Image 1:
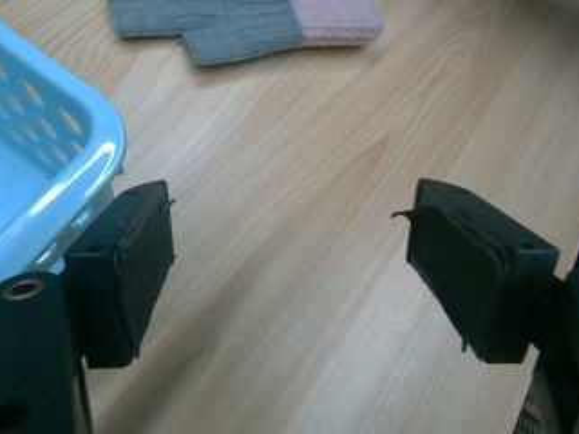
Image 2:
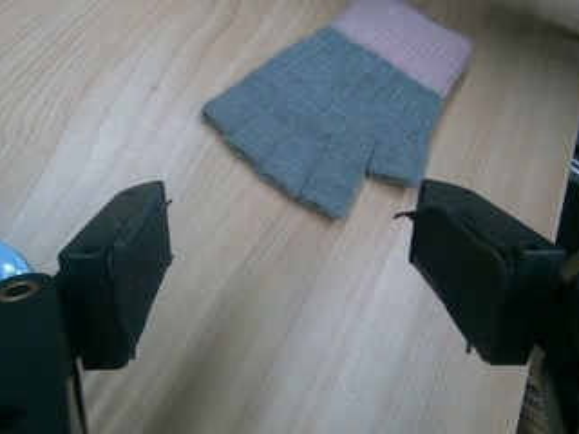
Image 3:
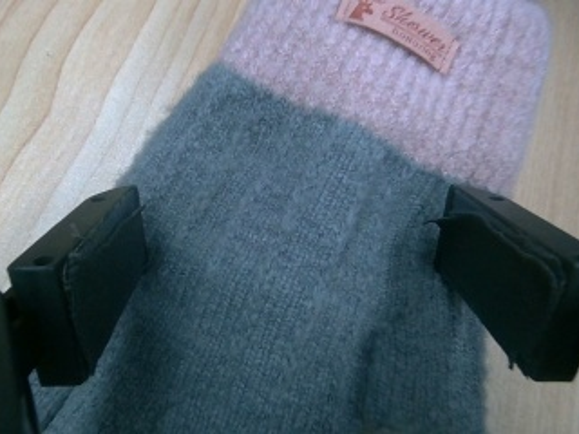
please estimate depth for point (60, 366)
0.06 m

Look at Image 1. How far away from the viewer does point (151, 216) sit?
0.09 m

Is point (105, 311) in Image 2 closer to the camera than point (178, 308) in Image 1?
Yes

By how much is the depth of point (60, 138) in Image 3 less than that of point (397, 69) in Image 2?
0.13 m

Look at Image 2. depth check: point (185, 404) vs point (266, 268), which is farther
Point (266, 268)

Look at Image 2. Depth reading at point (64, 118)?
0.19 m

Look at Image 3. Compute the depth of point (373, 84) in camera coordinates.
0.12 m

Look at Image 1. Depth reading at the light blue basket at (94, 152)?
0.09 m

